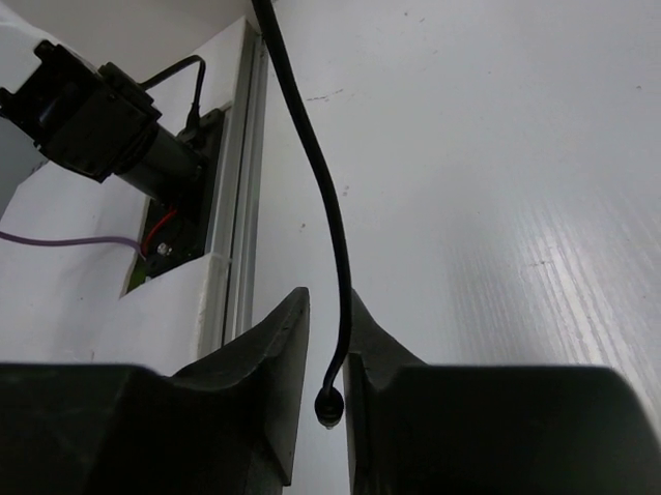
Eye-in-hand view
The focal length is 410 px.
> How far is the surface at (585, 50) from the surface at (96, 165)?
35.8 centimeters
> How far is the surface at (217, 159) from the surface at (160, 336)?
17.9 centimeters
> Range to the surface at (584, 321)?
17.2 centimeters
